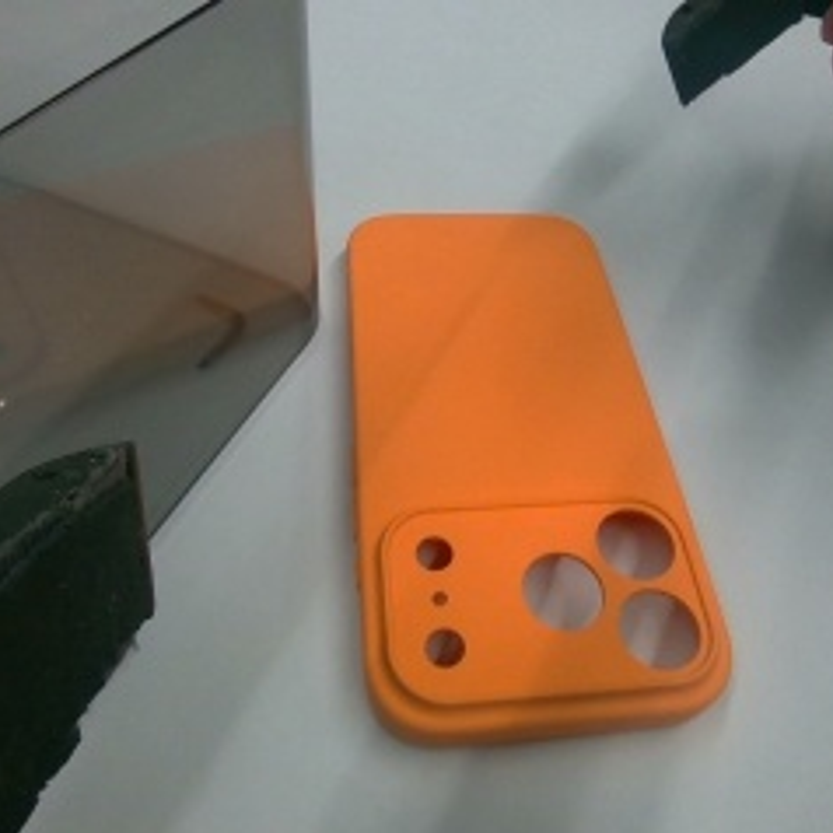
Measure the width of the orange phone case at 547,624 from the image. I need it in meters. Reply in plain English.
The width of the orange phone case at 547,624 is 0.072 m.
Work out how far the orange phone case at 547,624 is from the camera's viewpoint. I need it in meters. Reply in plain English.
Looking through the camera, the orange phone case at 547,624 is about 0.161 m away.
